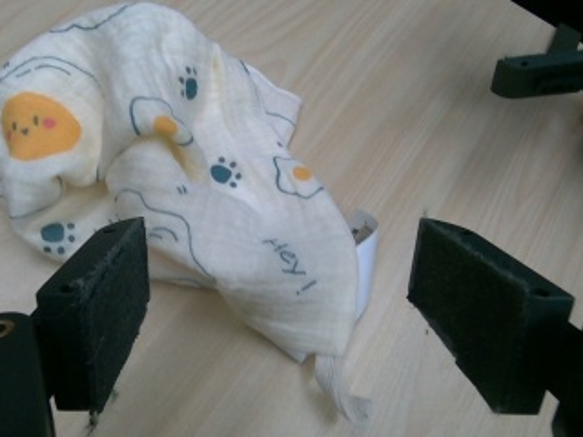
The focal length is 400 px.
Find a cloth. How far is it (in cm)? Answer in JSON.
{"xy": [137, 126], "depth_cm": 15.5}
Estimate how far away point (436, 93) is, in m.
0.273
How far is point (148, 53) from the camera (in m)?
0.169
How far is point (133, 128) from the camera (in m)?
0.155
